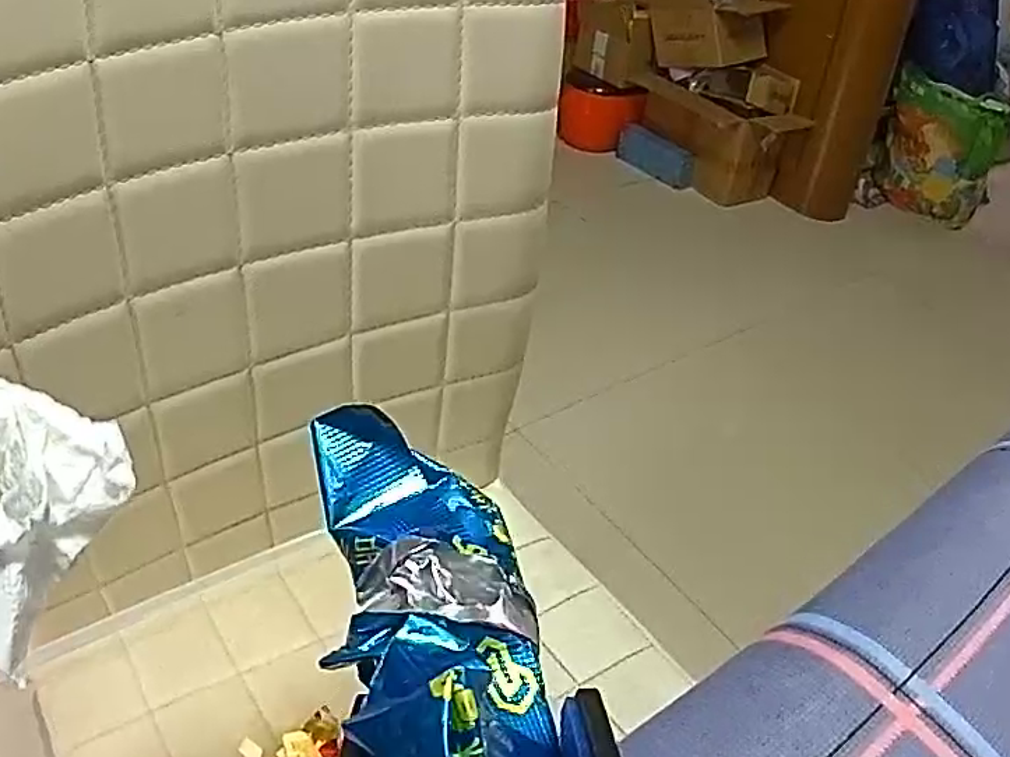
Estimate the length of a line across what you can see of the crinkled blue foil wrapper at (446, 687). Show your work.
Real span ≈ 2.5 cm
Edges: (359, 702), (540, 673)
Apparent span = √((540 - 359)² + (702 - 673)²) = 183 px
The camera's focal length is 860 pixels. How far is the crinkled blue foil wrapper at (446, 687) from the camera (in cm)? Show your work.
Distance = focal length × real span / apparent span = 860 × 2.5 / 183 = 11.7 cm
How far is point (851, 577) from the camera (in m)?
0.264
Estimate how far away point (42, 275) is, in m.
0.353
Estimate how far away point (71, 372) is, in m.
0.394
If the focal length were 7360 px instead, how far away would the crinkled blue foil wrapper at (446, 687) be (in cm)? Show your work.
Distance = focal length × real span / apparent span = 7360 × 2.5 / 183 = 100.5 cm
